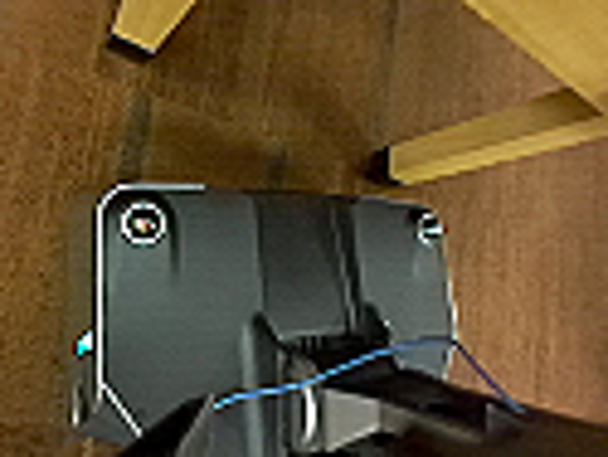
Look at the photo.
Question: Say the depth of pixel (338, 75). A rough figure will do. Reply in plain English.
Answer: The depth of pixel (338, 75) is 45 inches.

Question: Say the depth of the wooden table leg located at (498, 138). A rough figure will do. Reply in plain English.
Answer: The depth of the wooden table leg located at (498, 138) is 35 inches.

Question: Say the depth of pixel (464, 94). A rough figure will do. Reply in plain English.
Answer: The depth of pixel (464, 94) is 57 inches.

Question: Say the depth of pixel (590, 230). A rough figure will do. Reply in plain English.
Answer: The depth of pixel (590, 230) is 74 inches.

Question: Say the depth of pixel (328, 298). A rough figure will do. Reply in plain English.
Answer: The depth of pixel (328, 298) is 29 inches.

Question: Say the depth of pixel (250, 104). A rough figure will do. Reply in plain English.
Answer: The depth of pixel (250, 104) is 39 inches.

